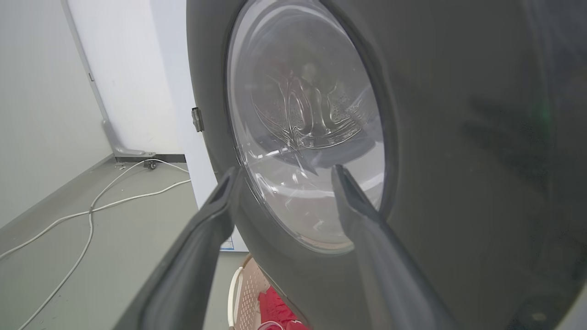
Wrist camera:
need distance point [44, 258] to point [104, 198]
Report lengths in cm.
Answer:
31.9cm
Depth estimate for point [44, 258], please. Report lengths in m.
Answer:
0.683m
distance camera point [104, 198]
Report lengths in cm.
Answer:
96.3cm
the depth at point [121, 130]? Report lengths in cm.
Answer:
114.7cm
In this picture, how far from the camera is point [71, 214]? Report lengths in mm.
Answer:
865mm
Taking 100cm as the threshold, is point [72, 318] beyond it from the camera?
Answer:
No
